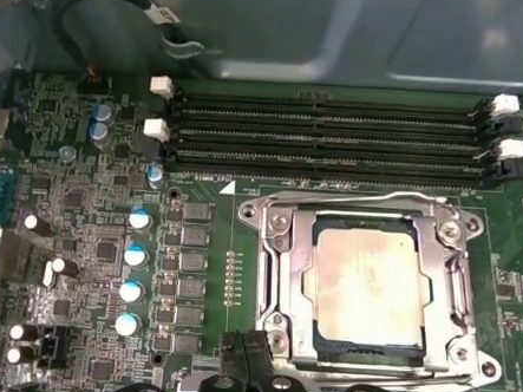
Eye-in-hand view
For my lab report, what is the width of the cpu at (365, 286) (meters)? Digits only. 0.05
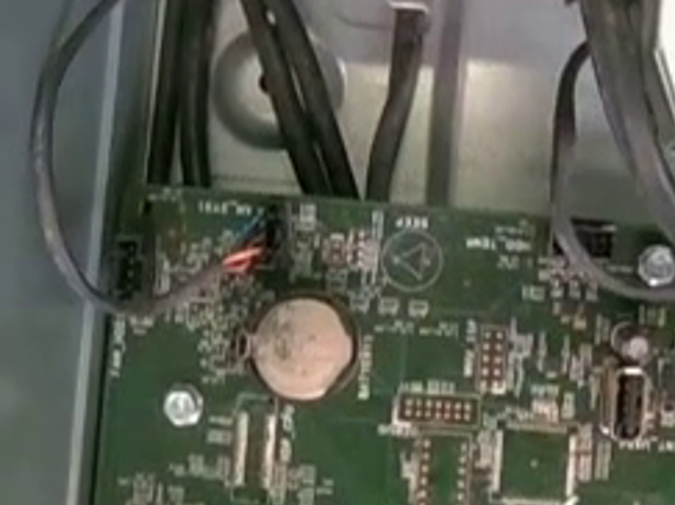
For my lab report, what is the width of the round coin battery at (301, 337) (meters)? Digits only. 0.02
